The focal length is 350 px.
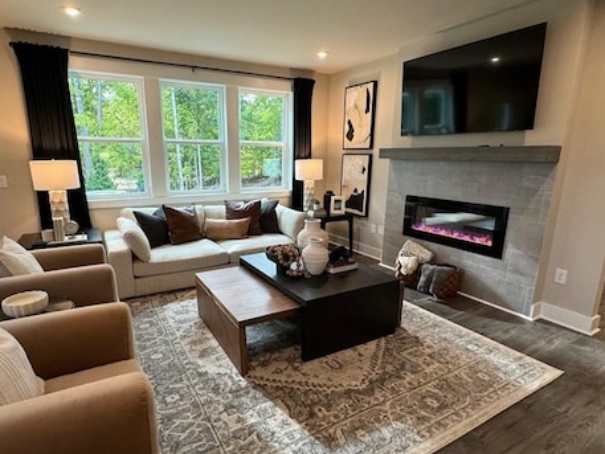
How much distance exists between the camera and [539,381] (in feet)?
7.14

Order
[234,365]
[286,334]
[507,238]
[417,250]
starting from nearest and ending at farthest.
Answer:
1. [234,365]
2. [286,334]
3. [507,238]
4. [417,250]

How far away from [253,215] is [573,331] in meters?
3.12

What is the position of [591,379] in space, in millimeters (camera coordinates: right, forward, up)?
(1754, 2237, -936)

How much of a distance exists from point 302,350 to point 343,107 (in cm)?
371

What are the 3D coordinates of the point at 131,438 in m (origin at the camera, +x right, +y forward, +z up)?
(-0.50, 0.96, -0.61)

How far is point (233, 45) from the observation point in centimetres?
374

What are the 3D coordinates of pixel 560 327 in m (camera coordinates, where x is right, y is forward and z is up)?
(2.03, 2.90, -0.80)

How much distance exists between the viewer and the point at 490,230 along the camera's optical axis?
325 cm

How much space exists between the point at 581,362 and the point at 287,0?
3.26 m

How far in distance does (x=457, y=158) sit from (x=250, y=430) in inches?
112

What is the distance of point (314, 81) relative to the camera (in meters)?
4.94

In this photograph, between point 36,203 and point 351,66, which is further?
point 351,66

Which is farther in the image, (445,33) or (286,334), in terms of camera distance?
(445,33)

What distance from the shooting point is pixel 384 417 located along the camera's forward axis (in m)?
1.82

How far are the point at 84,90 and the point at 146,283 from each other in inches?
87.5

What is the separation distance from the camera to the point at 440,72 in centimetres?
337

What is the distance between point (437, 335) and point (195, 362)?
1764 millimetres

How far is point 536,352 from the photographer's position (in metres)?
2.52

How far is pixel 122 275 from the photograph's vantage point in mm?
3069

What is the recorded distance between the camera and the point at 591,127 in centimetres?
270

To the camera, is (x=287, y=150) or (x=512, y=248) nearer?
(x=512, y=248)

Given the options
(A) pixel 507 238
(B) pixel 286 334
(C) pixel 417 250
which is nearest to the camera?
(B) pixel 286 334
